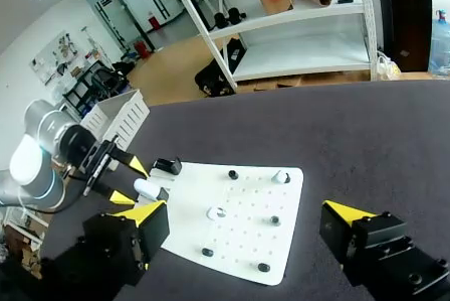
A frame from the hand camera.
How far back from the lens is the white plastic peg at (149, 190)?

0.302 m.

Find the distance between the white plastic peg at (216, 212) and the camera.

0.277 m.

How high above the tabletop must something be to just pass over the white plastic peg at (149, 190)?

0.058 m.

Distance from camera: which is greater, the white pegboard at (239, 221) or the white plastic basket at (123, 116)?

The white plastic basket.

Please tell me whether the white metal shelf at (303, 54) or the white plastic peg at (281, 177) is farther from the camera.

The white metal shelf.

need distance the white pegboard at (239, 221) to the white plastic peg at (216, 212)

0.035 m.

